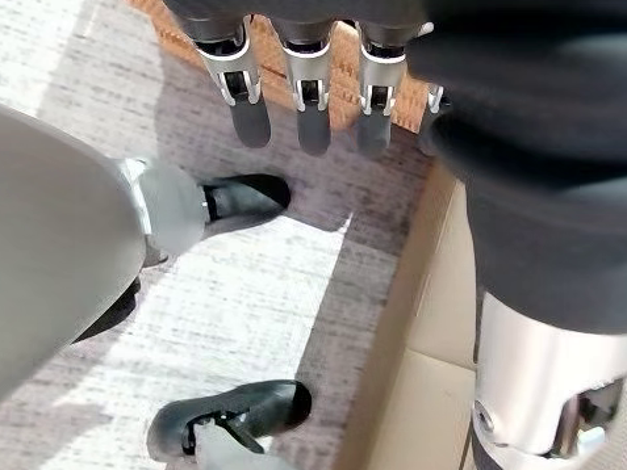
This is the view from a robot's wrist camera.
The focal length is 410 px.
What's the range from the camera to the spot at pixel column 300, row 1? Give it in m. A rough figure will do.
Close to 0.08 m.
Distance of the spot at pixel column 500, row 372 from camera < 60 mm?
No
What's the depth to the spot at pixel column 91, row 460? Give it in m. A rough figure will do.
Depth: 0.54 m.
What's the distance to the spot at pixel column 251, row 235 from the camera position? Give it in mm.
It's 586 mm away.
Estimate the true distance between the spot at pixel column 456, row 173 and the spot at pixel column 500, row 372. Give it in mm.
Around 54 mm, point to point.
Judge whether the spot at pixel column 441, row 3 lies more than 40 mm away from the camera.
Yes
